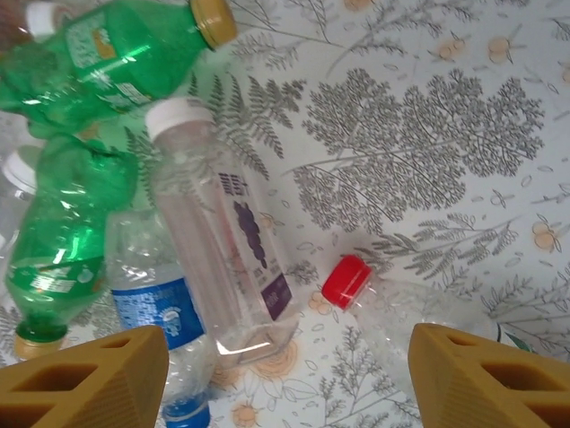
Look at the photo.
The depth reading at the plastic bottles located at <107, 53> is 20.2 centimetres.
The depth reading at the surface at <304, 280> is 24.6 centimetres.
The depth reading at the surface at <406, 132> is 22.6 centimetres.
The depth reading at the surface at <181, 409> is 23.5 centimetres.
